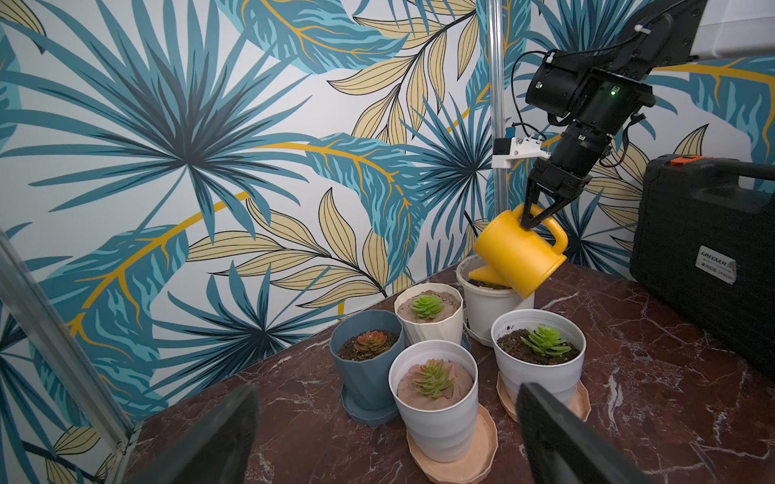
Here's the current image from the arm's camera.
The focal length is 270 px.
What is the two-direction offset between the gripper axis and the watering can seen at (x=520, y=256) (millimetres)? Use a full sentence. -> Aligning the claw with the watering can seen at (x=520, y=256) in the gripper's own frame takes 217 mm right and 132 mm down.
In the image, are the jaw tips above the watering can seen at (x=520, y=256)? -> No.
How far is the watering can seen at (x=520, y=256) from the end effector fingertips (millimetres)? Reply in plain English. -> Straight-line range from the fingertips to the watering can seen at (x=520, y=256): 409 mm.
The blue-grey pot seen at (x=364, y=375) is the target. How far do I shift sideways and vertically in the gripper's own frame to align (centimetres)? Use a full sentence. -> The alignment correction needed for the blue-grey pot seen at (x=364, y=375) in the tool frame is 3.6 cm left and 29.4 cm down.
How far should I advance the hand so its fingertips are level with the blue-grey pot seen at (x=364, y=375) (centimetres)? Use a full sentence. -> Projected onto the approach axis, the distance from the fingertips to the blue-grey pot seen at (x=364, y=375) comes to 23.9 cm.
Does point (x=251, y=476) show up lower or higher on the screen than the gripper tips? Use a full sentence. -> In the photo, point (x=251, y=476) appears lower than the gripper tips.
